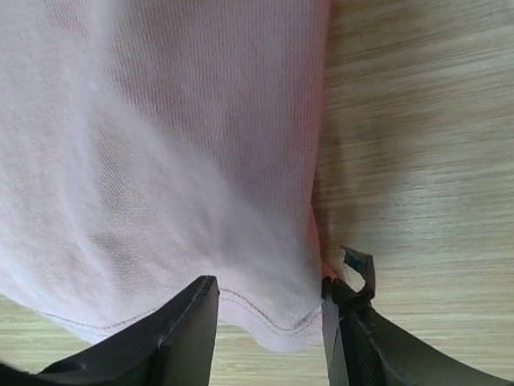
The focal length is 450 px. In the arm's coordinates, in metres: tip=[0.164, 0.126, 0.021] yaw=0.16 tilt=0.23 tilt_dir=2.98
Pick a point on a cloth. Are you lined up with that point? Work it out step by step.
Cloth: pixel (114, 112)
Spot straight below the gripper: (268, 287)
Error right in the image ≈ -0.040 m
Error up in the image ≈ 0.058 m
Image right, in the arm's axes = (cos(yaw), sin(yaw)) = (cos(0.16), sin(0.16)) = (0.987, 0.159)
Image up, in the arm's axes = (-sin(yaw), cos(yaw)) = (-0.159, 0.987)
Move = error right · image right + error up · image up = -0.040 · (0.987, 0.159) + 0.058 · (-0.159, 0.987) = (-0.049, 0.051) m
New position = tip + move = (0.164, 0.126) + (-0.049, 0.051) = (0.115, 0.177) m
Length of the move = √((-0.049)² + 0.051²) = 0.071 m
Lined up (within 0.02 m)? 0.071 ≥ 0.02, so no
